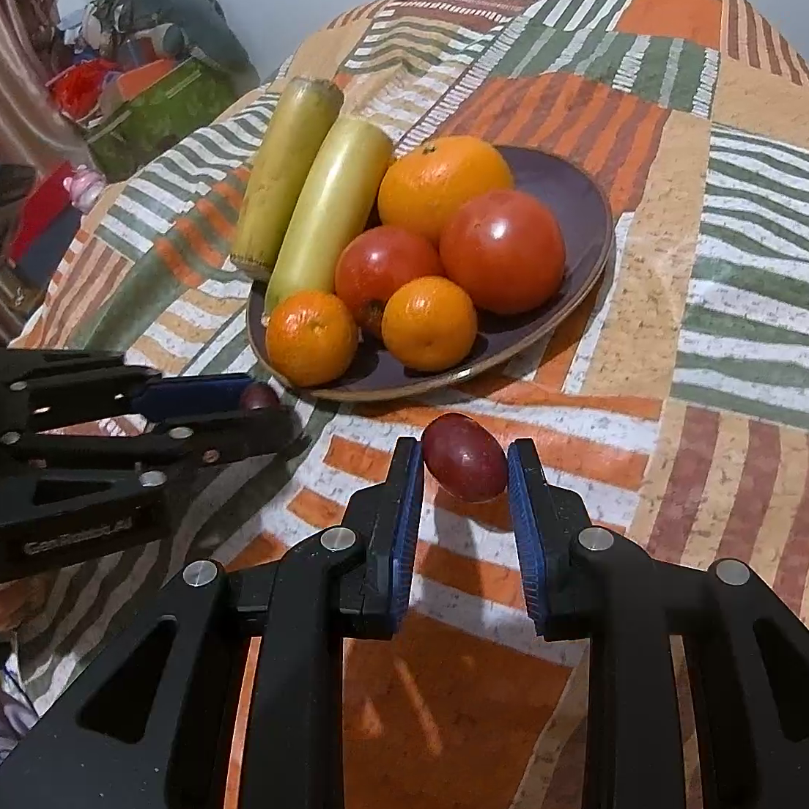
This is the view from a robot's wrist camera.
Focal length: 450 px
Input: How far off is the redder plum from whoever took this picture?
Output: 4.4 in
Input: will need to grip the redder plum, how wide is it
Output: 0.8 in
Input: How long is the redder plum physically?
Output: 1.1 in
